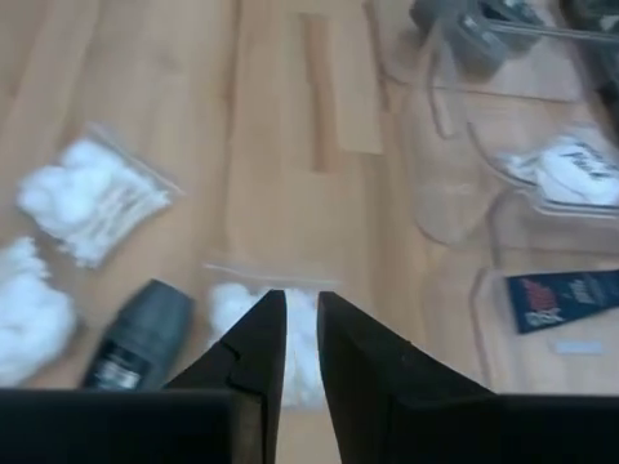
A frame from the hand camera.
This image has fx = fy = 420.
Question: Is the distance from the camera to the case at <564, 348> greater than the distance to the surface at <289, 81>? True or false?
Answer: False

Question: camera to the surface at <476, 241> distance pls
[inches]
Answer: Estimated at 14.1 inches.

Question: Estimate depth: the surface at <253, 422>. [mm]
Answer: Close to 49 millimeters.

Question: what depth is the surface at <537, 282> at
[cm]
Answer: Around 33.9 centimeters.

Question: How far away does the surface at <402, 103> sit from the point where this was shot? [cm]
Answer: It's about 41.2 centimeters away.

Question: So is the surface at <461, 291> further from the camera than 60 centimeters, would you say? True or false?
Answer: False

